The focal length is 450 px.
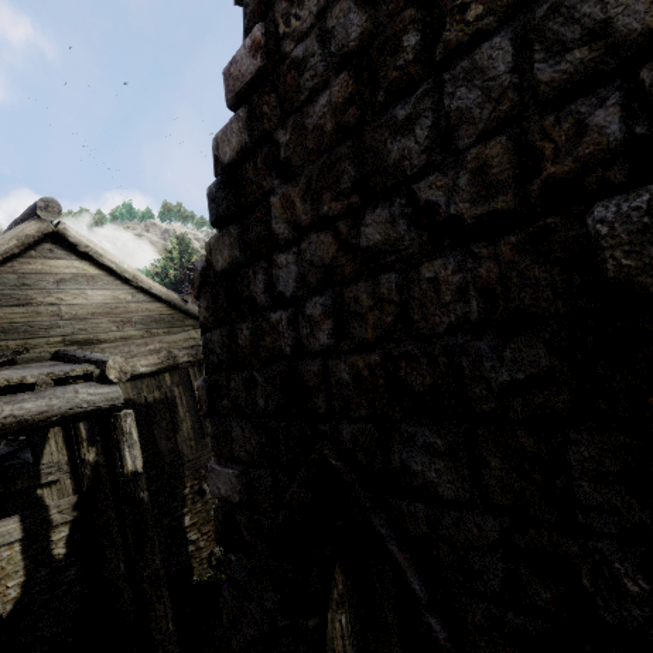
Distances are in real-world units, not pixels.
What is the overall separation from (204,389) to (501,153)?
132 inches

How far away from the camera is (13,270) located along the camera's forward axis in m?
8.32

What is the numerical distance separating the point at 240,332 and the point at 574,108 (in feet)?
9.20

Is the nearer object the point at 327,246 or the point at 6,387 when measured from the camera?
the point at 327,246

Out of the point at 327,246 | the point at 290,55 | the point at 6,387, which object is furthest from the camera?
the point at 6,387

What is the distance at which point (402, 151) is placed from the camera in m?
2.44

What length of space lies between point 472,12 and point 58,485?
9.44 metres

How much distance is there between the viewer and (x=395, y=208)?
248cm

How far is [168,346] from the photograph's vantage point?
10472mm

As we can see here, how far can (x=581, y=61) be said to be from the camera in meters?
1.76

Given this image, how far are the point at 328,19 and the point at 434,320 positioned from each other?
1.99m

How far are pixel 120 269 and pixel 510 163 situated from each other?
9.36 meters

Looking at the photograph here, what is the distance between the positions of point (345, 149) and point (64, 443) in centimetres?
836

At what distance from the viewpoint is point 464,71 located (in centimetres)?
215

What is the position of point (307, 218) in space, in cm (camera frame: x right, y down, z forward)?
(-13, -71, 309)

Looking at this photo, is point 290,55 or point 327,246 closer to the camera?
point 327,246

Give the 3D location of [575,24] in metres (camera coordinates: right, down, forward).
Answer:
(0.91, -1.10, 1.78)

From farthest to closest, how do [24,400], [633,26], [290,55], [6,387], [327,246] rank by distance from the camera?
[6,387] → [24,400] → [290,55] → [327,246] → [633,26]

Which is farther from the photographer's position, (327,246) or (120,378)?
(120,378)

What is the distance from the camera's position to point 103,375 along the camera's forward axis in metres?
7.24

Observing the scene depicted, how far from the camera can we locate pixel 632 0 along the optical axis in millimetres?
1639

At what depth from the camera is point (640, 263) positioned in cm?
153

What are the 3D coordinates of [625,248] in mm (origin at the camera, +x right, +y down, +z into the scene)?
(996, -255, 1565)
